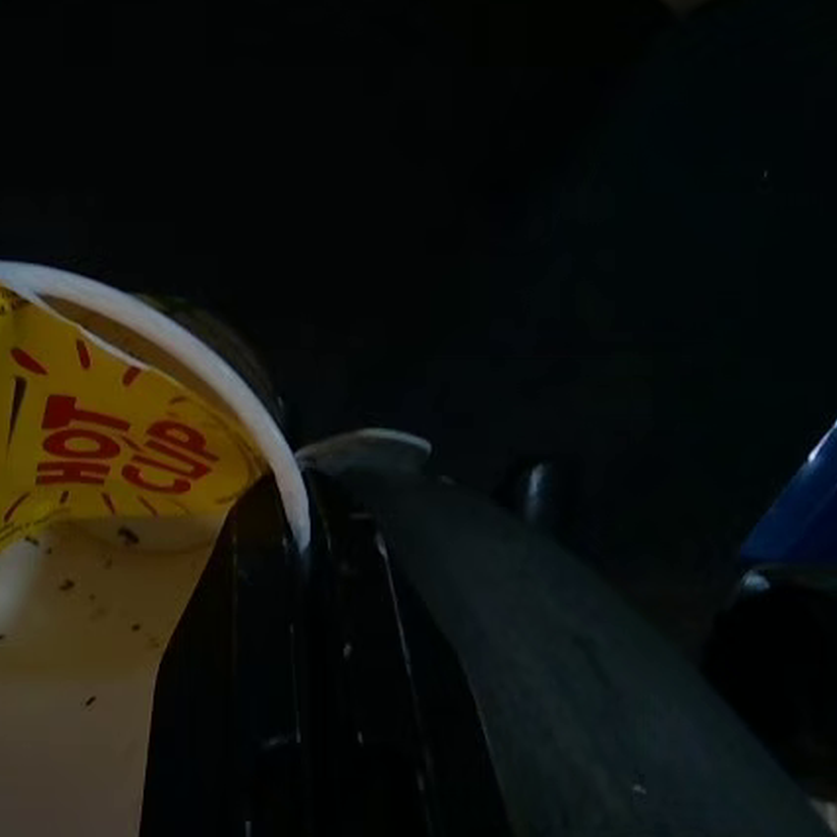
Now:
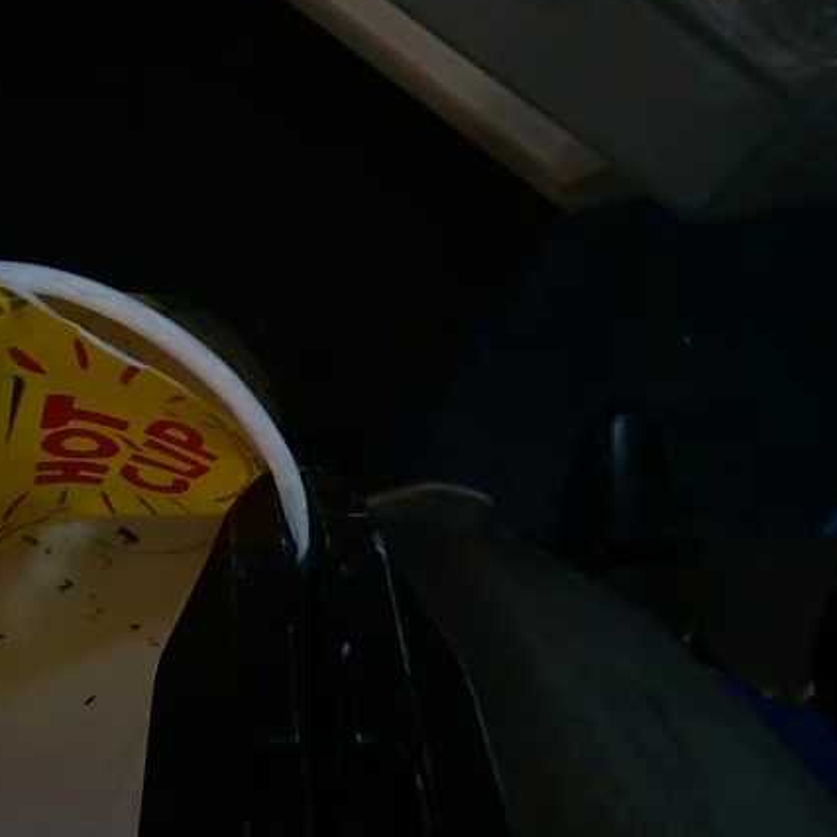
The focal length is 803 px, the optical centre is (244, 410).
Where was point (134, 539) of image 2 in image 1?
moved
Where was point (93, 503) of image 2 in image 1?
moved
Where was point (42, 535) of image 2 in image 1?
moved
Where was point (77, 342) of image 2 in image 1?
on the gripper
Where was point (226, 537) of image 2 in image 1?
on the gripper
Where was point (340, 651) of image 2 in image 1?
on the gripper
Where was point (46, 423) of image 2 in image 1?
on the gripper
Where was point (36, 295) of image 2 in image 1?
on the gripper
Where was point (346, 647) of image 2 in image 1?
on the gripper
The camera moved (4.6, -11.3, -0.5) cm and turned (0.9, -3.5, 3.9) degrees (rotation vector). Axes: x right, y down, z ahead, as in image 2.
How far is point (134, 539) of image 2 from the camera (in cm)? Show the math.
Same point in image 1: it moved, so can't triangulate
Depth by eye ≈ 15.4 cm
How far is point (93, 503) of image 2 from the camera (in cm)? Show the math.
Same point in image 1: it moved, so can't triangulate
Depth by eye ≈ 14.9 cm
